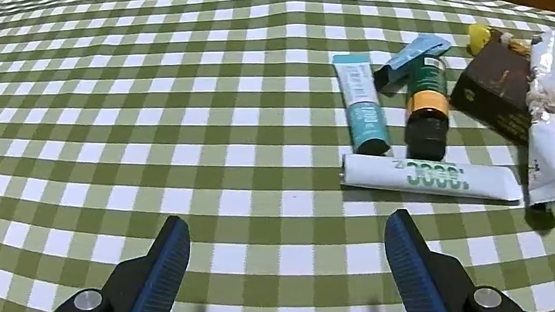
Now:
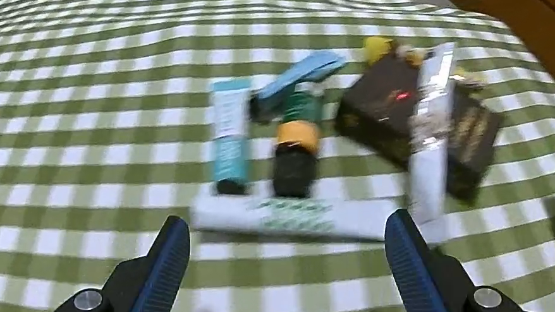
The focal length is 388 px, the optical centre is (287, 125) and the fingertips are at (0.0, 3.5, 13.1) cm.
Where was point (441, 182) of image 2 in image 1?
out of view
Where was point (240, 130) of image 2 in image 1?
[374, 97]
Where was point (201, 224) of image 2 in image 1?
[349, 181]
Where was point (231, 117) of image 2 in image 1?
[362, 86]
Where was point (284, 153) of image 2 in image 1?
[419, 119]
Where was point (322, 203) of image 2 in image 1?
[454, 166]
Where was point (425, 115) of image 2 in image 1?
[538, 92]
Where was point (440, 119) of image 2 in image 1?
[552, 95]
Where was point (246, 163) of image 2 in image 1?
[384, 127]
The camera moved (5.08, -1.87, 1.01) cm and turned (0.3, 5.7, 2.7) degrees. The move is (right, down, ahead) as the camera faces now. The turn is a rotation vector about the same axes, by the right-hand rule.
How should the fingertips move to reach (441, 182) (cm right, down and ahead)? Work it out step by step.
Match in image 1: out of view, so can't triangulate
Estimated depth ≈ 16.4 cm
Right of the camera ≈ 6.9 cm
Down from the camera ≈ 2.6 cm
Offset = (right, down, depth) − fingertips = (6.9, 2.6, 16.4) − (0.0, 3.5, 13.1) = (6.9, -0.9, 3.3) cm
If I closed now, would that point be between the fingertips? no
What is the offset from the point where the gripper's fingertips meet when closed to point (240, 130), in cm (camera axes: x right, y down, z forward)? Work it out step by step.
Match in image 1: (374, 97)
Lens distortion: small
With the camera's turn undone = (374, 97) rotated by (-0.3, -5.7, -2.7) degrees = (333, 96)
Shift in x = 333 − 240 = 93 px
Pixels from centre = 333 − 287 = 46 px
Depth = (focal length × move right − pixels from centre × move ahead) / shift = (388 × 5.08 − 46 × 1.01) / 93 = (1971.04 − 46.46) / 93 = 1924.58 / 93 = 20.7 cm
Right of the camera = (x − centre x) × depth / focal length = (240 − 287) × 20.7 / 388 = -2.5 cm
Down from the camera = (y − centre y) × depth / focal length = (130 − 125) × 20.7 / 388 = 0.3 cm
Offset = (right, down, depth) − fingertips = (-2.5, 0.3, 20.7) − (0.0, 3.5, 13.1) = (-2.5, -3.2, 7.6) cm
If I closed now, would that point be between the fingertips? no
